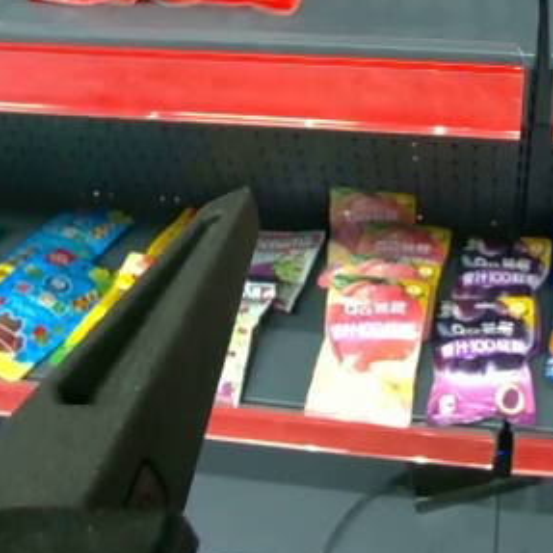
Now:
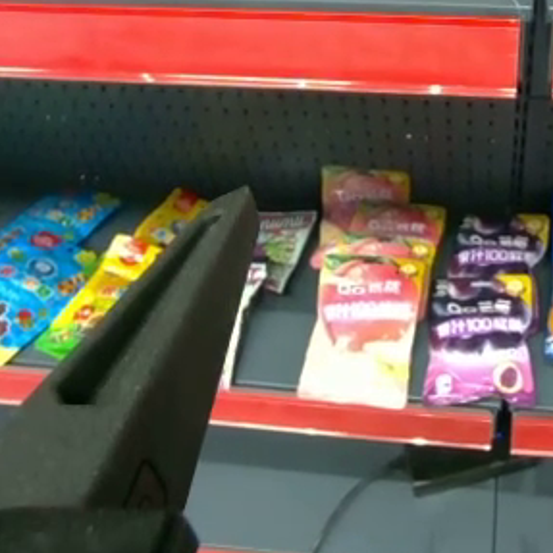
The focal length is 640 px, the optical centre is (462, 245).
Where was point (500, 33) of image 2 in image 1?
[504, 79]
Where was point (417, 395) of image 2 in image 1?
[420, 415]
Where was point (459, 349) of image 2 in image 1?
[462, 370]
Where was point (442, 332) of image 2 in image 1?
[446, 352]
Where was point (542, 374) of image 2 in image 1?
[543, 396]
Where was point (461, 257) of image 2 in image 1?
[465, 278]
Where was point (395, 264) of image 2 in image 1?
[401, 286]
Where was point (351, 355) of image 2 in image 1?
[357, 374]
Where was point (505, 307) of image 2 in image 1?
[508, 328]
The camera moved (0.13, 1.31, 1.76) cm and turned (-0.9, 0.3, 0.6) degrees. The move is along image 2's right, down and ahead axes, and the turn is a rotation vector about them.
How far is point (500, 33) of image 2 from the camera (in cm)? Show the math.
Same point in image 1: (504, 79)
Lens distortion: small
With the camera's turn undone = (504, 79) rotated by (0.9, -0.3, -0.6) degrees = (499, 68)
Disparity in y = 68 - 33 = 35 px
Pixels from centre = 68 - 245 = -177 px
Depth = (focal length · move down - pixels from centre · move ahead) / disparity = (640 · 1.31 - (-177) · 1.76) / 35 = (838.4 - (-311.52)) / 35 = 1149.92 / 35 = 32.9 cm
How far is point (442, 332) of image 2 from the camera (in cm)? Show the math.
Same point in image 1: (446, 352)
Lens distortion: small
With the camera's turn undone = (446, 352) rotated by (0.9, -0.3, -0.6) degrees = (444, 342)
Disparity in y = 342 - 332 = 10 px
Pixels from centre = 342 - 245 = 97 px
Depth = (focal length · move down - pixels from centre · move ahead) / disparity = (640 · 1.31 - 97 · 1.76) / 10 = (838.4 - 170.72) / 10 = 667.68 / 10 = 66.8 cm
